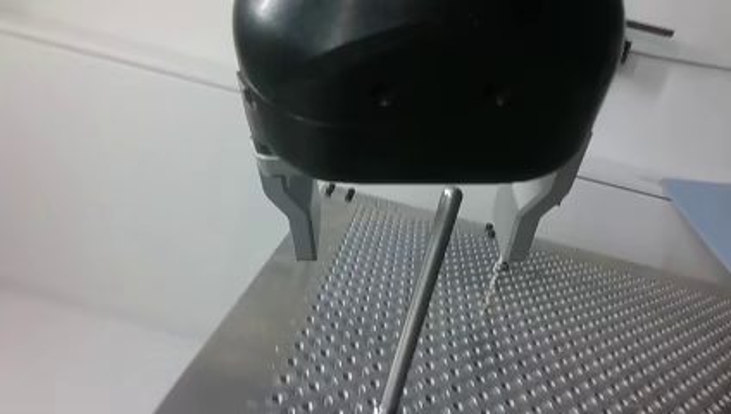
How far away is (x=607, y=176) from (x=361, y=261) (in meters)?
0.87

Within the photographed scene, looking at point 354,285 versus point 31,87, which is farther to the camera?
point 31,87

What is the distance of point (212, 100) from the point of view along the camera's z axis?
122.5 centimetres

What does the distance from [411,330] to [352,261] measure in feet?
0.80

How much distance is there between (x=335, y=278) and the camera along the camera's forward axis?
1.661 feet

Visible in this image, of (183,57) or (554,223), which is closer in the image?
(554,223)

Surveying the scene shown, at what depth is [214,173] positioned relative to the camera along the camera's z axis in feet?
4.22

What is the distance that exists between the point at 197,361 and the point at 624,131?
1.34m

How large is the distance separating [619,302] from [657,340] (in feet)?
0.26

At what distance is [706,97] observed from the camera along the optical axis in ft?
4.35

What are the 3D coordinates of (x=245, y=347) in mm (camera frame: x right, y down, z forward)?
(-90, 88, 374)

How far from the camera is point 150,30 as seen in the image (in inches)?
56.67

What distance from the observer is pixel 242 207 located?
1.31 metres

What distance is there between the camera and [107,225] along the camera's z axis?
136.9cm

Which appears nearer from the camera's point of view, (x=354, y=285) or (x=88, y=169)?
(x=354, y=285)

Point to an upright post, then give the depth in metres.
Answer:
[423,292], 0.305 metres

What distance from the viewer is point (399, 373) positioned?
1.067ft

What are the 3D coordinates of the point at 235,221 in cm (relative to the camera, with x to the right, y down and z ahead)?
(-34.4, -0.4, 132.4)
